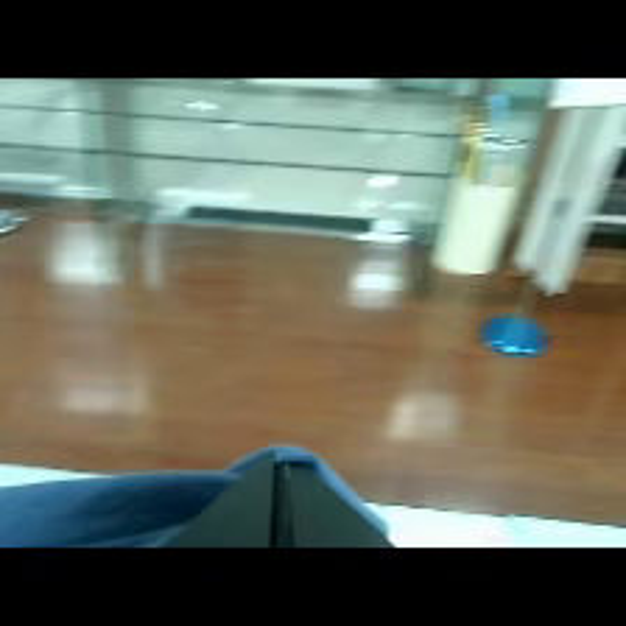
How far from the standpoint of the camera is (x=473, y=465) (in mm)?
927

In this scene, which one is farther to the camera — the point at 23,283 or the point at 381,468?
the point at 23,283

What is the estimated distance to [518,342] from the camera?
119.7cm

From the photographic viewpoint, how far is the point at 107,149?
1513 mm

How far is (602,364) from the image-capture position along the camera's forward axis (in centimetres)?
115.6

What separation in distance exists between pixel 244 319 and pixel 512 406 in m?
0.502

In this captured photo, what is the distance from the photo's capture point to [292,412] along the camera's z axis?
3.323 ft

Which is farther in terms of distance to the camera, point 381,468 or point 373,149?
point 373,149

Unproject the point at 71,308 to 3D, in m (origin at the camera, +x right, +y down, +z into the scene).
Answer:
(-0.386, -0.075, 1.232)

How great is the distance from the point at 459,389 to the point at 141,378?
0.535 metres

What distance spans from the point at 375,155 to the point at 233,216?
14.45 inches

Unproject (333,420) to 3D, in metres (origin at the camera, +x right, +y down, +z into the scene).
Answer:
(0.097, 0.114, 0.999)

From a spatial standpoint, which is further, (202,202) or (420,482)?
(202,202)

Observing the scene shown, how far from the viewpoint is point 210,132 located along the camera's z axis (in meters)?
1.457

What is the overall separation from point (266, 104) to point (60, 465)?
0.902 meters

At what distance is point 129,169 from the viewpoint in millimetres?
1536

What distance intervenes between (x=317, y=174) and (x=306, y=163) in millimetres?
37

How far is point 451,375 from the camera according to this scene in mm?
1108

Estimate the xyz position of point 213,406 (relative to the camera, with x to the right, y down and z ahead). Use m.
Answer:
(-0.092, 0.094, 1.019)

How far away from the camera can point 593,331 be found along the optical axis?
1.242 metres

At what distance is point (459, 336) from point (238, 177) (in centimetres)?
65.2
